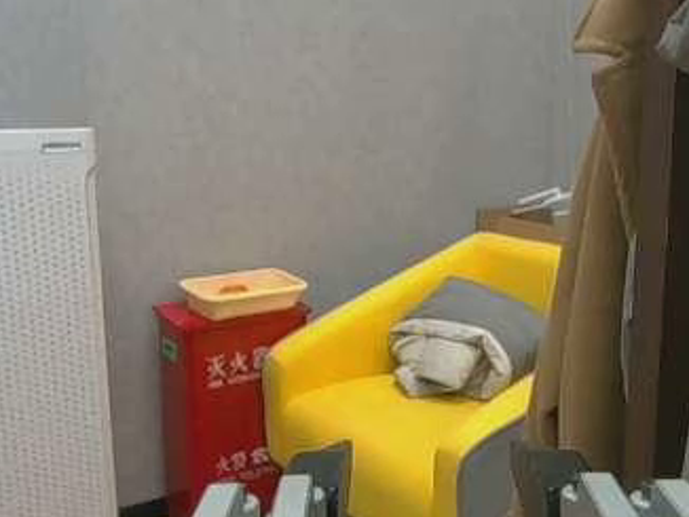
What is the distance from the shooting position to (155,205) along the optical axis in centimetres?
192.0

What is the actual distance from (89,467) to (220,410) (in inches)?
13.99

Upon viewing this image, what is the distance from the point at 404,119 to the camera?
220.5cm

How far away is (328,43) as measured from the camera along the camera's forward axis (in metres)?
2.072

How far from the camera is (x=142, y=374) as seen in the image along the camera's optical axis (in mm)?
1911

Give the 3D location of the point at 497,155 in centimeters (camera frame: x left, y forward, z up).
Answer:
(-41.5, 224.0, 28.0)

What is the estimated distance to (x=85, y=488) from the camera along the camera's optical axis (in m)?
1.533

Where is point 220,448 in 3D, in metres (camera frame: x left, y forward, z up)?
(0.267, 1.829, -0.414)

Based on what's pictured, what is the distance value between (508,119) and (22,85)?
1.201 metres

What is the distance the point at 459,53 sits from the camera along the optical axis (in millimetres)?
2180

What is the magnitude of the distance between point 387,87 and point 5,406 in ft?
3.999

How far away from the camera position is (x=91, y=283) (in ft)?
4.846

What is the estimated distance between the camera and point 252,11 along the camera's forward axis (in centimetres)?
197.3

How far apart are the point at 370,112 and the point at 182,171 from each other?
51.4cm

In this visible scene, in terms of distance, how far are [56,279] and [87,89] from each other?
530 millimetres

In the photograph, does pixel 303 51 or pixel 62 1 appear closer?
pixel 62 1

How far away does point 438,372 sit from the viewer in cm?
163.7

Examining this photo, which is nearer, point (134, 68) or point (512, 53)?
point (134, 68)

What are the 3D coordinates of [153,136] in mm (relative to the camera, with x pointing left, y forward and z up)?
(422, 1892, 273)

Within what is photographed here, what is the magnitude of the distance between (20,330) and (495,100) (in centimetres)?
135.6
